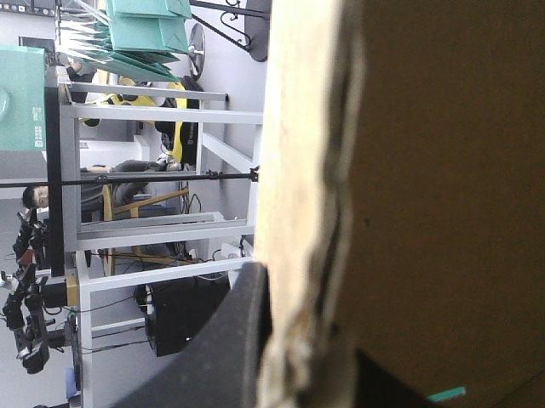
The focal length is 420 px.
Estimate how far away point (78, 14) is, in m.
1.87
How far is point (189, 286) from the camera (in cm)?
217.8
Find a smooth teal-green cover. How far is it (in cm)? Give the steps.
Position in the image: (21, 63)
Edges: (22, 47), (22, 150)
Span in pixels = 150 - 47 = 103 px
Real span ≈ 44.4 cm
Distance from the camera = focal length · real span / span in pixels = 420 · 44.4 / 103 = 181.0 cm
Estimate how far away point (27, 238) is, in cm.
212.4
